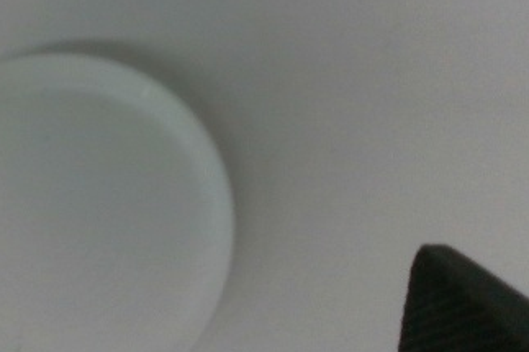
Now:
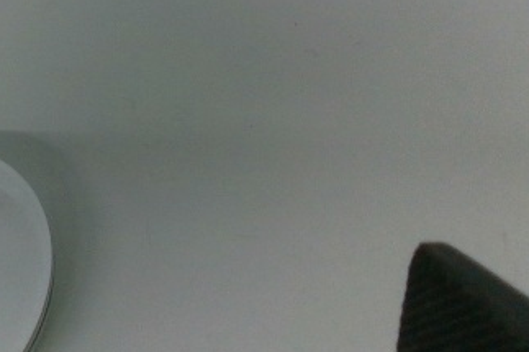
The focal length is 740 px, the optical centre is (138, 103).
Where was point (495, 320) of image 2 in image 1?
on the gripper
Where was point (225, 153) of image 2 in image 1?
out of view
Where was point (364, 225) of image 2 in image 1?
out of view
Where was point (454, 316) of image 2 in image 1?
on the gripper
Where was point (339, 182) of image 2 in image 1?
out of view
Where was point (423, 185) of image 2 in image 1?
out of view
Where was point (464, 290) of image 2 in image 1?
on the gripper
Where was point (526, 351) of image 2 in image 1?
on the gripper
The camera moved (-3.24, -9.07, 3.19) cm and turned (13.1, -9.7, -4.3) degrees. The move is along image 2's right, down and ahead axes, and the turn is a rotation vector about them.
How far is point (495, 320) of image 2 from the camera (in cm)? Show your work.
Same point in image 1: it moves with the camera, so can't triangulate
Estimated depth ≈ 9.1 cm
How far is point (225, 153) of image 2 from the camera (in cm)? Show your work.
Same point in image 1: out of view, so can't triangulate
Estimated depth ≈ 49.9 cm
